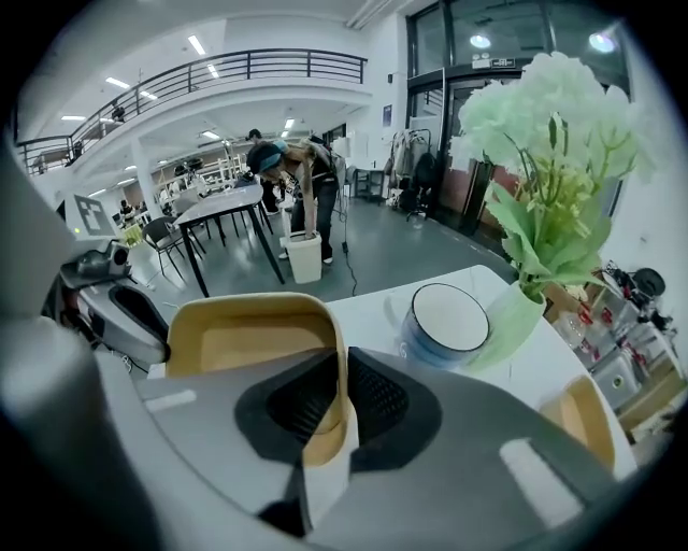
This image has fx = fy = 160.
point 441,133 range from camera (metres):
2.01
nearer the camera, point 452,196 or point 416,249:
point 416,249
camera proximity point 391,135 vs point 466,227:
point 466,227
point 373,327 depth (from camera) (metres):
0.22
